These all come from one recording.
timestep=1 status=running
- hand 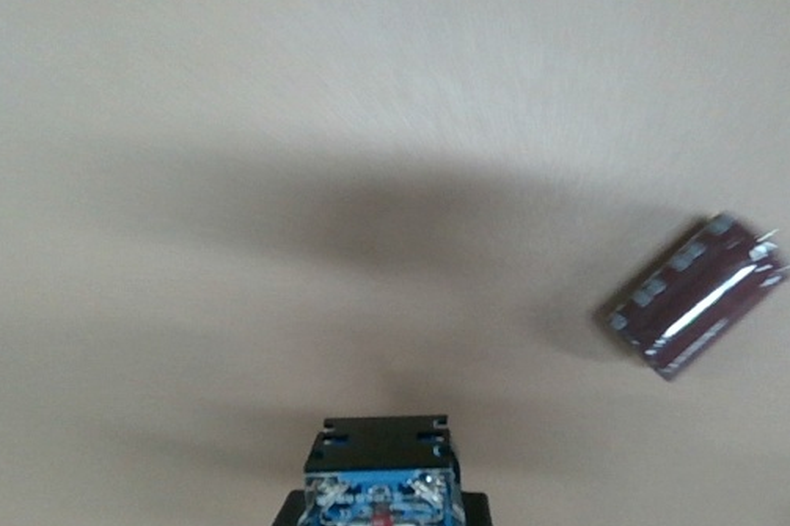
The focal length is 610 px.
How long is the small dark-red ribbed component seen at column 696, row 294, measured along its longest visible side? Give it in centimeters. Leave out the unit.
5.3
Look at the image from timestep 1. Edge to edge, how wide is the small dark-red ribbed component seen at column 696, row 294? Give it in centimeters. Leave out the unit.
2.9
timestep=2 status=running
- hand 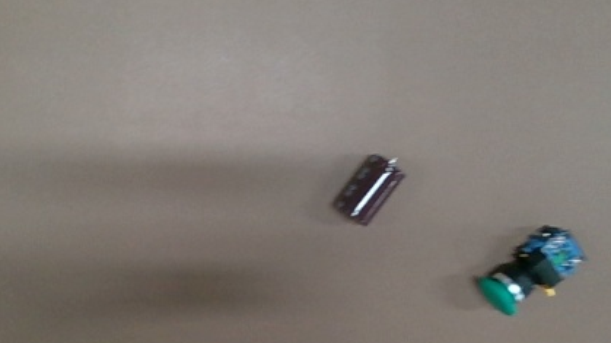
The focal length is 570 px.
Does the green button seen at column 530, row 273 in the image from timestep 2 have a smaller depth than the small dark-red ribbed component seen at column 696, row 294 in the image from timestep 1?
No
